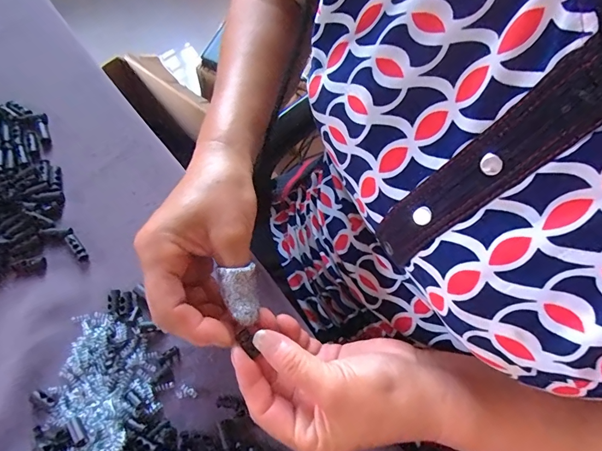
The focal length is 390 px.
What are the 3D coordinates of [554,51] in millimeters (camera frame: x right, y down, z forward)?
(103, -71, 158)

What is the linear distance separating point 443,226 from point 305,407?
0.466 ft

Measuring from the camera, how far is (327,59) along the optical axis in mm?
249

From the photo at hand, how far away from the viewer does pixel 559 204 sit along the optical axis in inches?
6.87

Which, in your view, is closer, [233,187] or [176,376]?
[233,187]

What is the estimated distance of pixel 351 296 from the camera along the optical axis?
342 millimetres

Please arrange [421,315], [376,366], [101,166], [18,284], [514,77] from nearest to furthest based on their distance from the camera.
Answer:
[514,77], [376,366], [421,315], [18,284], [101,166]

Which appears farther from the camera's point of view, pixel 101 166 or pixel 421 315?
pixel 101 166

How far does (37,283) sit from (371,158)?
0.285 metres

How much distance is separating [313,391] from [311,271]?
0.169 meters

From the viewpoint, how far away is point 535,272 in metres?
0.179

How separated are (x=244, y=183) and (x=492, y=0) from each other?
0.166 meters

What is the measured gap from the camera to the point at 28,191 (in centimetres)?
34.0

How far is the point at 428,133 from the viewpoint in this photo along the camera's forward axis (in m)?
0.209

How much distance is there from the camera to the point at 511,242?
18.5 cm

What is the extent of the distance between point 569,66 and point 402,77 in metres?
0.077

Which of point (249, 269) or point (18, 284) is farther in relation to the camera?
point (18, 284)

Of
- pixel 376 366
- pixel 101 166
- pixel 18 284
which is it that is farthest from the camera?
pixel 101 166

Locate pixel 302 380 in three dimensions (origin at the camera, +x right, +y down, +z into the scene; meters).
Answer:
(0.001, 0.093, 0.232)

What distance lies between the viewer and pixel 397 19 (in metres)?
0.201

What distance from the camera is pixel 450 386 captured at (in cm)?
22.7

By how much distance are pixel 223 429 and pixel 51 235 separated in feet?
0.701

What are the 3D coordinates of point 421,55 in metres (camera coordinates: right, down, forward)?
(0.061, -0.087, 0.198)
